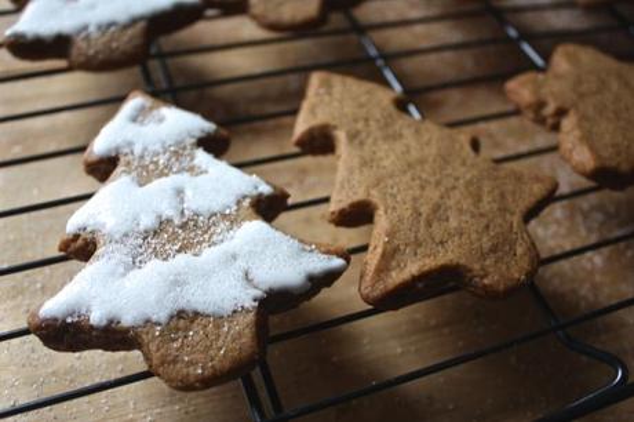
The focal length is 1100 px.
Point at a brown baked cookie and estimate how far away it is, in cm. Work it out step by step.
Location: (178, 253)
Edge pixels: (126, 101), (225, 379)
Size in the image = sqrt((225 - 126)^2 + (379 - 101)^2) = 295 px
True size ≈ 7.0 cm
Distance from the camera = focal length * true size / size in the image = 1100 * 7.0 / 295 = 26.1 cm
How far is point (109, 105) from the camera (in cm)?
33.8
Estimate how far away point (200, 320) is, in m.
0.251
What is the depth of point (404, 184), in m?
0.286
